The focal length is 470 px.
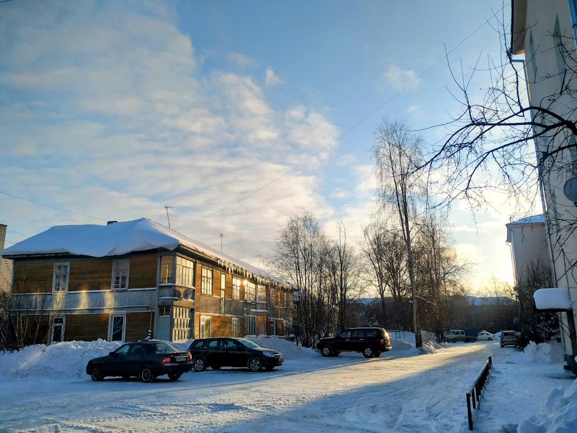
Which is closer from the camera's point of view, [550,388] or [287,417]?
[287,417]

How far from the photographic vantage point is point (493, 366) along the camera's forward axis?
20.0 metres

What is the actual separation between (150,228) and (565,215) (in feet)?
71.8

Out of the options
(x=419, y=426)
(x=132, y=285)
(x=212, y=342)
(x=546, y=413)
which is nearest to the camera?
(x=546, y=413)

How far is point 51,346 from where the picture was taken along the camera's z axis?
65.8 ft

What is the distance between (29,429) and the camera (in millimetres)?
8586

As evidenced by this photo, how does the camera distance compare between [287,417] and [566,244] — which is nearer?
[287,417]

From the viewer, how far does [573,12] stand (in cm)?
789

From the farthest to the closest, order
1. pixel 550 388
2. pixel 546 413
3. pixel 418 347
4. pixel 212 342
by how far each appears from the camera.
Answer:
1. pixel 418 347
2. pixel 212 342
3. pixel 550 388
4. pixel 546 413

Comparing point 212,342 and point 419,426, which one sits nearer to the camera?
point 419,426

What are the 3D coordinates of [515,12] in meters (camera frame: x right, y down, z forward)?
(7.72, -6.91, 16.12)

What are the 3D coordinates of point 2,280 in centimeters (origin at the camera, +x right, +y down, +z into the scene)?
(-2504, 562, 4147)

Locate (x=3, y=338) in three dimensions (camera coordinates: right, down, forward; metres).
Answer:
(-12.50, 5.32, 20.78)

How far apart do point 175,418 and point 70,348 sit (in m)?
13.0

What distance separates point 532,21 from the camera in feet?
48.9

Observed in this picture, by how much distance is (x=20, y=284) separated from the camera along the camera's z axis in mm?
28781

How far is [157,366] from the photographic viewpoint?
55.0ft

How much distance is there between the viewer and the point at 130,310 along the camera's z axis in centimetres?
2728

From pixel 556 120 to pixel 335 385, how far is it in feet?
31.7

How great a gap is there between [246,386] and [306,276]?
832 inches

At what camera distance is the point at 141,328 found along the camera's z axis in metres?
27.0

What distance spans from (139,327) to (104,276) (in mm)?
3880

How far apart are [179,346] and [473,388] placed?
60.4ft
